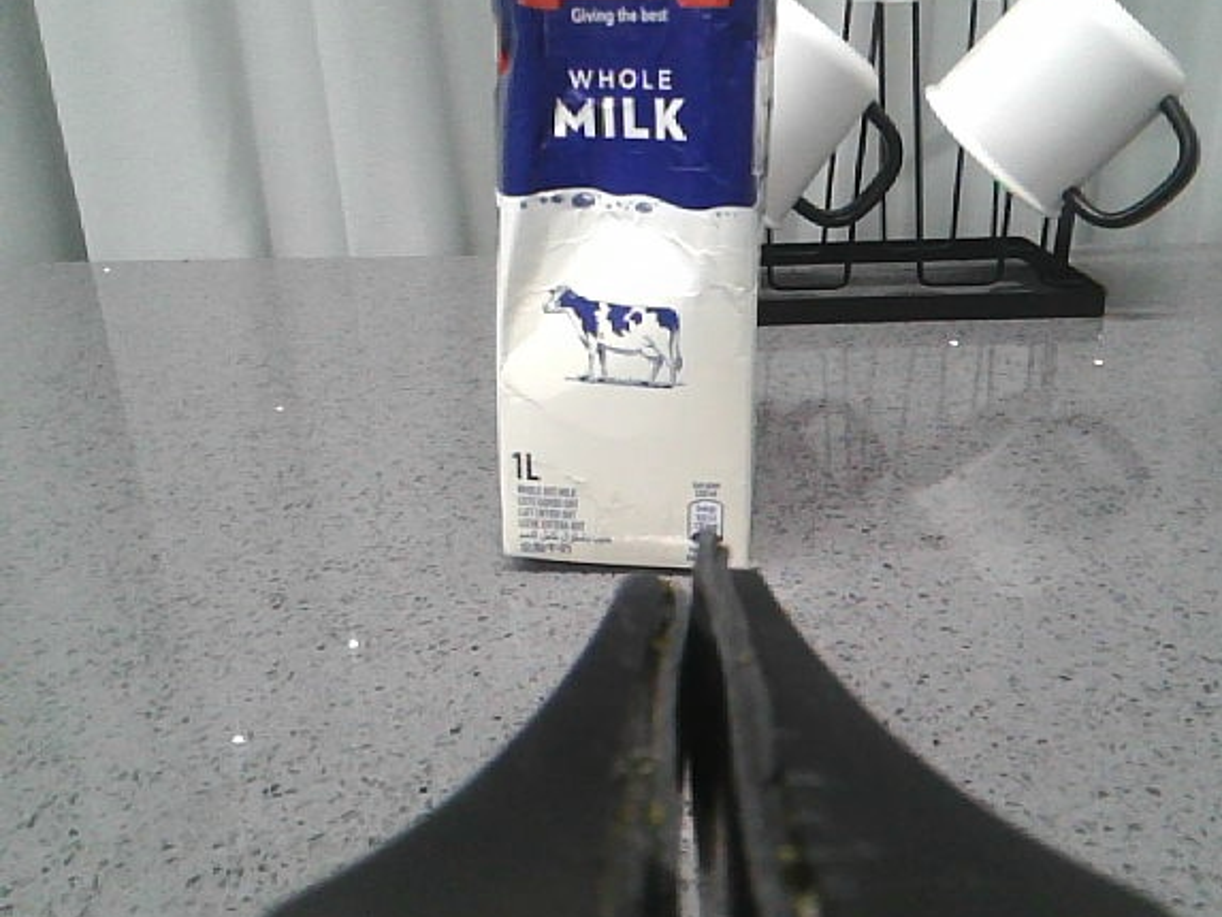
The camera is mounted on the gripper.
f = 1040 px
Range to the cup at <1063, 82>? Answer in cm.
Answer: 47.9 cm.
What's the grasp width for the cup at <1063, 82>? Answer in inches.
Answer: 4.6 in.
